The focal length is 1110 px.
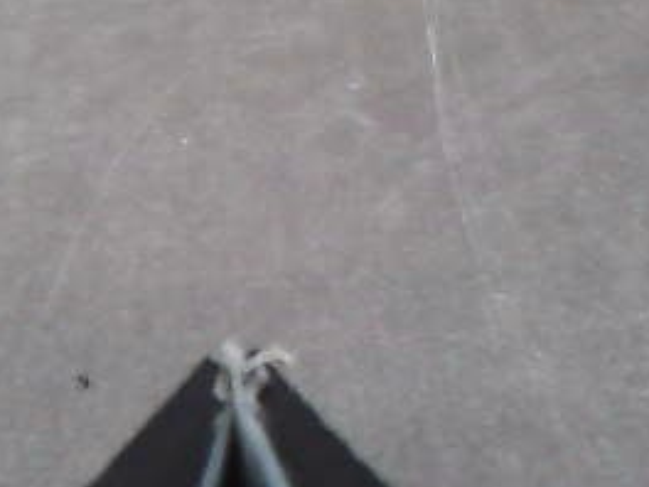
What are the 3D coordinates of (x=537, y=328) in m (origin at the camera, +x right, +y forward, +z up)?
(0.058, 0.312, -0.023)

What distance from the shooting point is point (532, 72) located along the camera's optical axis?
1.376ft

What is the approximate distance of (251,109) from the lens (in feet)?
1.29

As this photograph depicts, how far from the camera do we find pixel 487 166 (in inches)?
14.60

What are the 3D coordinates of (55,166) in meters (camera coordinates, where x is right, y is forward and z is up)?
(-0.090, 0.363, 0.026)

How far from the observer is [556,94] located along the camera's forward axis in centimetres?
40.7

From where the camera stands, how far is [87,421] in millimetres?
279

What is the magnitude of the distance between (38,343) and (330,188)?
110mm

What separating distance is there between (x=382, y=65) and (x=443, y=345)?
15.1 centimetres

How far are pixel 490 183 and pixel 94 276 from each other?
131 mm

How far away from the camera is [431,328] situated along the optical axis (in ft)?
1.02

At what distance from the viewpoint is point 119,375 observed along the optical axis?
29.1 centimetres

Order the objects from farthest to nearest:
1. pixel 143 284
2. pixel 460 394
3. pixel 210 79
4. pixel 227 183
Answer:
pixel 210 79 > pixel 227 183 > pixel 143 284 > pixel 460 394

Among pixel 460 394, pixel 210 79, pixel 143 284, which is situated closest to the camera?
pixel 460 394

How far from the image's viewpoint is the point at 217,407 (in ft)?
0.37

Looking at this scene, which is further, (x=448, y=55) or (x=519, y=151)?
(x=448, y=55)

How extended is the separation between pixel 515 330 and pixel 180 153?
0.426ft

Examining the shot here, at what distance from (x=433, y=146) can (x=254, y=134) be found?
0.202ft

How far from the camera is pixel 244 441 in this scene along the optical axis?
11.0 cm

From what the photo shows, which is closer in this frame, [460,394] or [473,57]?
[460,394]

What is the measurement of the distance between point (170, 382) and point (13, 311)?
54 millimetres

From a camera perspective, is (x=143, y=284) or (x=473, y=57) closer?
(x=143, y=284)

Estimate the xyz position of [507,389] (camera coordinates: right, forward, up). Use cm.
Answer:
(4.7, 29.3, -3.7)
